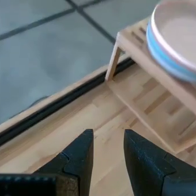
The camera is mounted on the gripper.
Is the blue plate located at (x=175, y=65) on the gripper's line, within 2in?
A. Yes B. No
B
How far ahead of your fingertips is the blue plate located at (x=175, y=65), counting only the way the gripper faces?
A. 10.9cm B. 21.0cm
B
